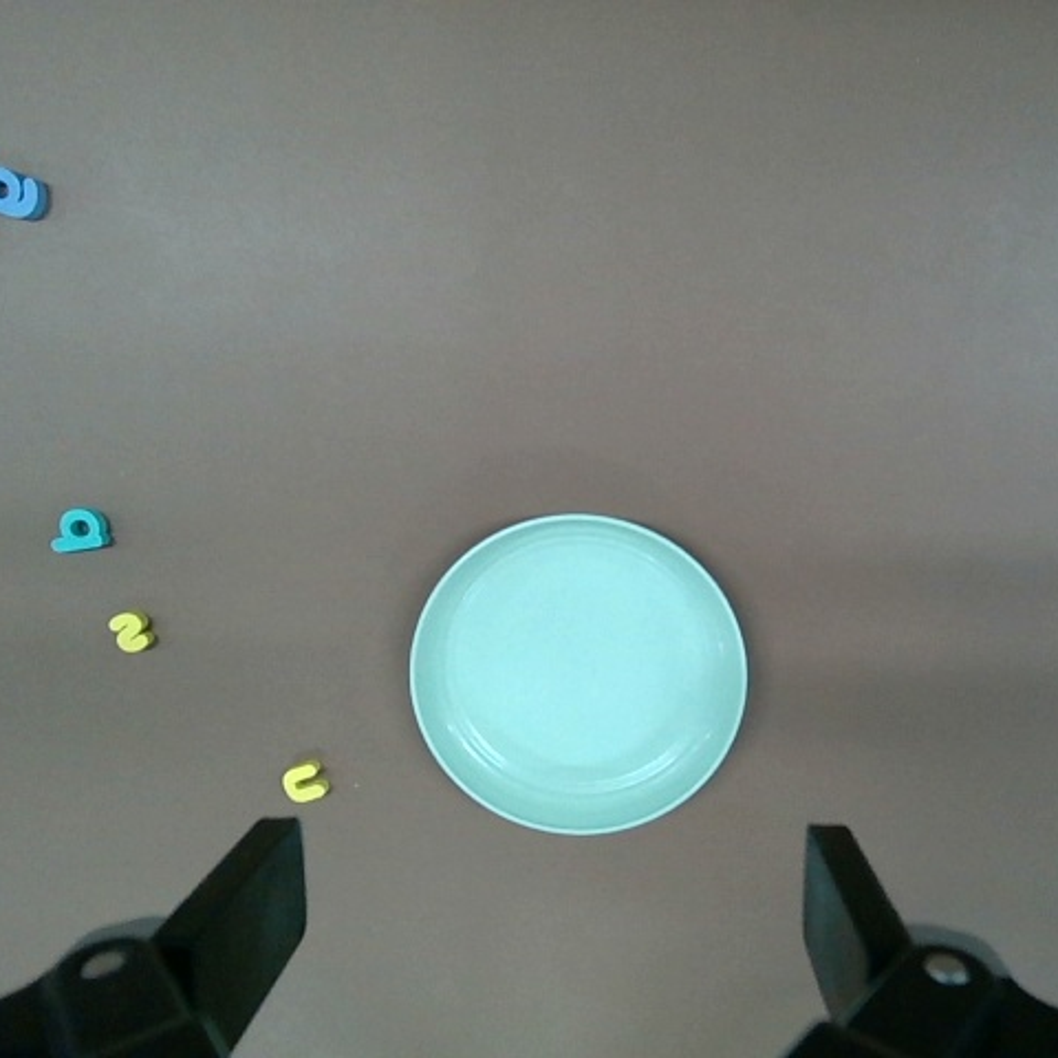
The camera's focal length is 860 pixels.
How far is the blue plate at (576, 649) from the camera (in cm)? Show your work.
Actual size ≈ 19.7 cm
Edge pixels: (411, 674), (746, 674)
Size in the image = 746 - 411 = 335 px
Depth = focal length * actual size / size in the image = 860 * 19.7 / 335 = 50.6 cm
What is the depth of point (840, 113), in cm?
46.0
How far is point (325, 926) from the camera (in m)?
0.56
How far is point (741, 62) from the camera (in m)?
0.46
